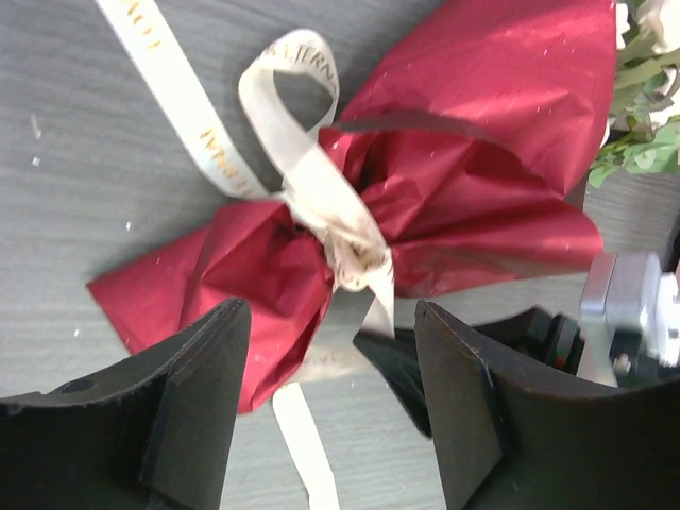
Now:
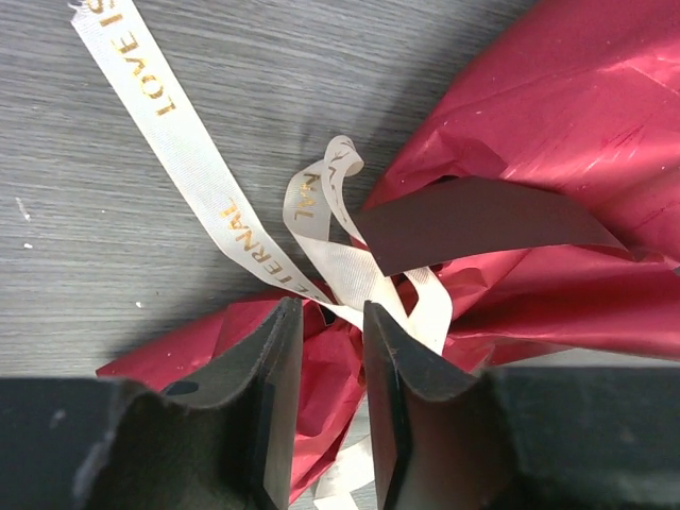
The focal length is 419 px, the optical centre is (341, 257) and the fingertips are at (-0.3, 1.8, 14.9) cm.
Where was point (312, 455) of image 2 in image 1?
[285, 341]
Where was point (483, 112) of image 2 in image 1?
[412, 65]
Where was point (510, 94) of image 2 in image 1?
[430, 53]
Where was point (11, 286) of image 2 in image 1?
[16, 199]
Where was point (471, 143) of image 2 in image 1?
[404, 87]
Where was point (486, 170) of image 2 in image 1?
[416, 106]
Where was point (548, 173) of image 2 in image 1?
[460, 109]
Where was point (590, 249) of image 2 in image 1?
[494, 171]
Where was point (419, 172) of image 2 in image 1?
[367, 109]
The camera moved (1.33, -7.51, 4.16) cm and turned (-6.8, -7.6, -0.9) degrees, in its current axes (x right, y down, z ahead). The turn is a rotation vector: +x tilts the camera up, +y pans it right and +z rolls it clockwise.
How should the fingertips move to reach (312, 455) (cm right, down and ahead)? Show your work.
Match in image 1: (285, 341)
Lens distortion: small
Without the rotation = (285, 341) rotated by (6.8, 7.6, 0.9) degrees = (341, 289)
Shift in y = 289 - 455 = -166 px
Pixels from centre = 289 - 257 = 32 px
Depth = (focal length * move down - pixels from centre * move ahead) / shift = (419 * (-7.51) - 32 * 4.16) / (-166) = (-3146.69 - 133.12) / (-166) = -3279.81 / (-166) = 19.8 cm
Right of the camera = (x - centre x) * depth / focal length = (312 - 341) * 19.8 / 419 = -1.4 cm
Down from the camera = (y - centre y) * depth / focal length = (455 - 257) * 19.8 / 419 = 9.4 cm
Offset = (right, down, depth) - fingertips = (-1.4, 9.4, 19.8) - (-0.3, 1.8, 14.9) = (-1.1, 7.6, 4.9) cm
Between the fingers? no
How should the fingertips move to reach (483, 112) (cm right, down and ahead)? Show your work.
Match in image 1: (412, 65)
Lens distortion: small
Without the rotation = (412, 65) rotated by (6.8, 7.6, 0.9) degrees = (482, -5)
Shift in y = -5 - 112 = -117 px
Pixels from centre = -5 - 257 = -262 px
Depth = (focal length * move down - pixels from centre * move ahead) / shift = (419 * (-7.51) - (-262) * 4.16) / (-117) = (-3146.69 - (-1089.92)) / (-117) = -2056.77 / (-117) = 17.6 cm
Right of the camera ~ 6.1 cm
Down from the camera ~ -6.2 cm
Offset = (right, down, depth) - fingertips = (6.1, -6.2, 17.6) - (-0.3, 1.8, 14.9) = (6.4, -8.0, 2.7) cm
Between the fingers? no
